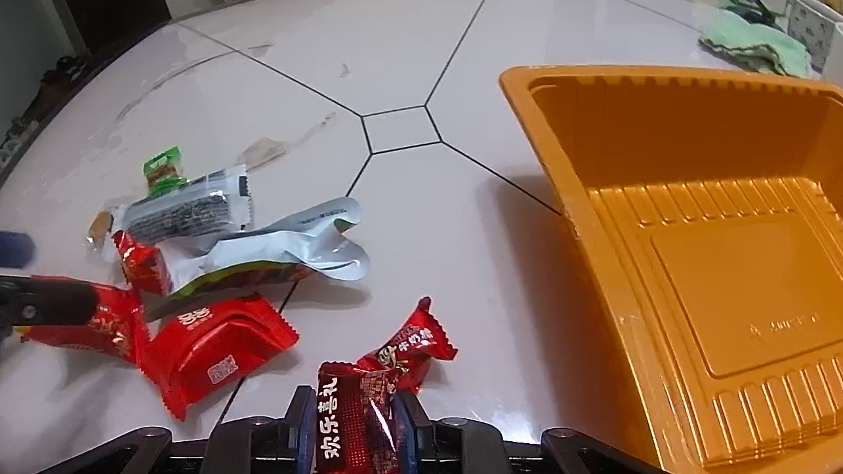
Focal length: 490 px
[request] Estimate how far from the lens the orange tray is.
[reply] Relative to the camera, the orange tray sits at a depth of 9 inches.
